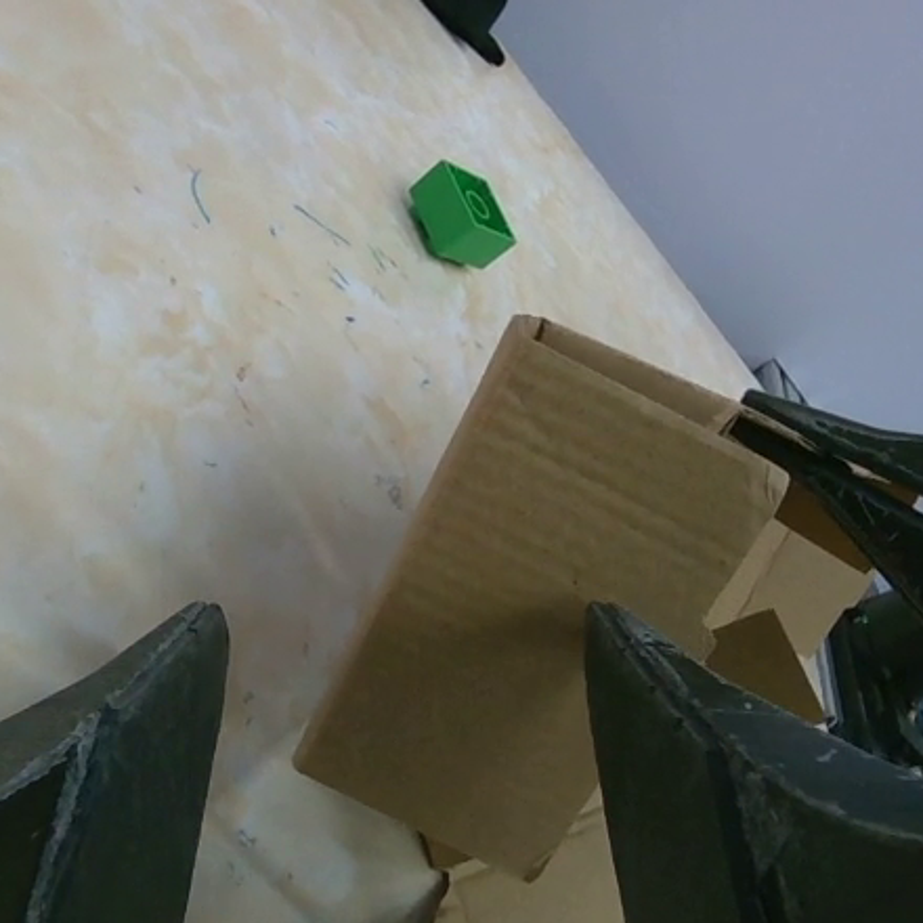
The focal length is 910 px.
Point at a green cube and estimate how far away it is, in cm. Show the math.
Pixel: (462, 221)
Edges: (435, 169), (482, 265)
Size in pixels = √((482 - 435)² + (265 - 169)²) = 107 px
True size ≈ 4.1 cm
Distance = focal length × true size / size in pixels = 910 × 4.1 / 107 = 34.9 cm
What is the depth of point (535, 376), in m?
0.130
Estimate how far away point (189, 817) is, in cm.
12.4
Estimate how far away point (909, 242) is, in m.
0.675
